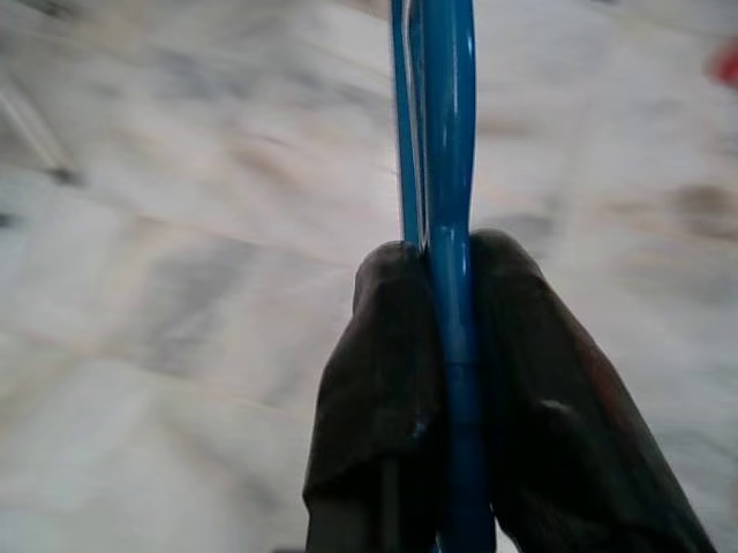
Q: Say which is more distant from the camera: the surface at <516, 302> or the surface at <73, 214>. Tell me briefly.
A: The surface at <73, 214> is deeper.
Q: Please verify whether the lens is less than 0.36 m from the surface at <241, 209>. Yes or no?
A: No.
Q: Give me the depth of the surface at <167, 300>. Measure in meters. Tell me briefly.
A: Approximately 0.789 m.
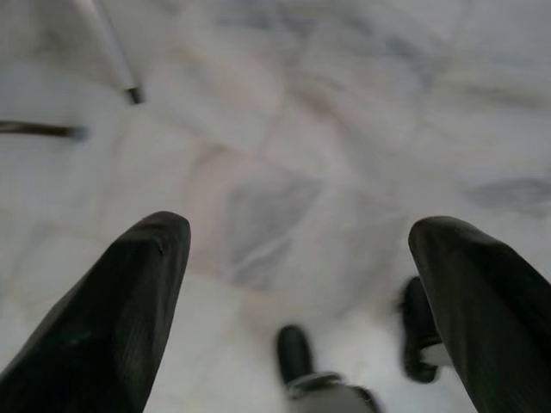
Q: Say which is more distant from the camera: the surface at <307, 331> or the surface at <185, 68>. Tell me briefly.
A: The surface at <185, 68> is deeper.
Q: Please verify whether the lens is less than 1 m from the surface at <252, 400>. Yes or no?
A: Yes.
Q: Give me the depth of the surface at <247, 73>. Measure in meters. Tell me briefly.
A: Approximately 0.761 m.
